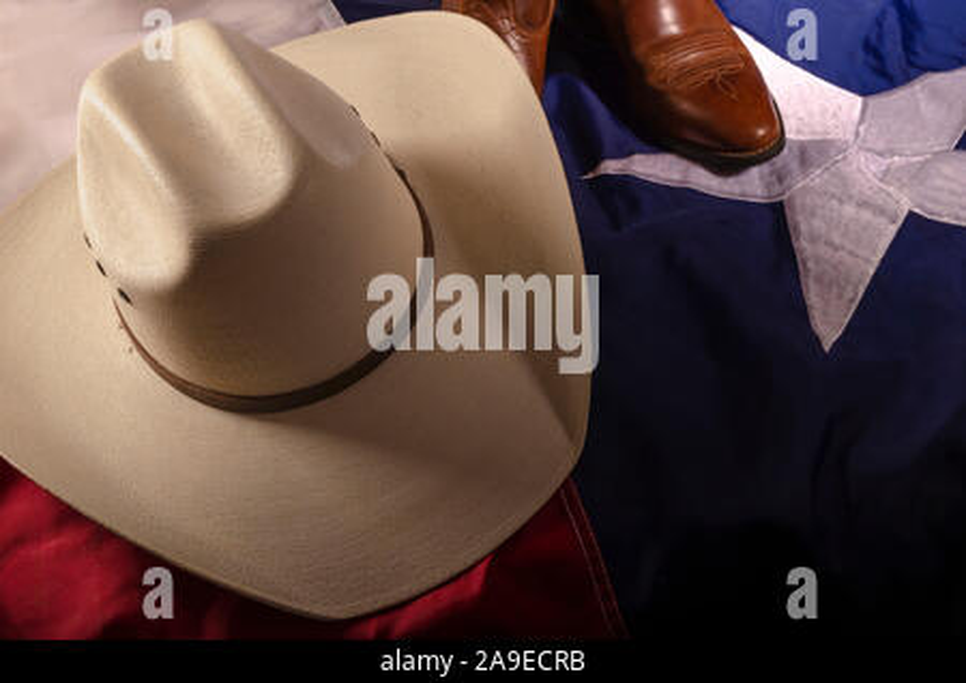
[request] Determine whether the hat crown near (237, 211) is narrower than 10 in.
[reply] yes
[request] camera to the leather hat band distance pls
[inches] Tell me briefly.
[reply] The leather hat band is at a depth of 25.5 in.
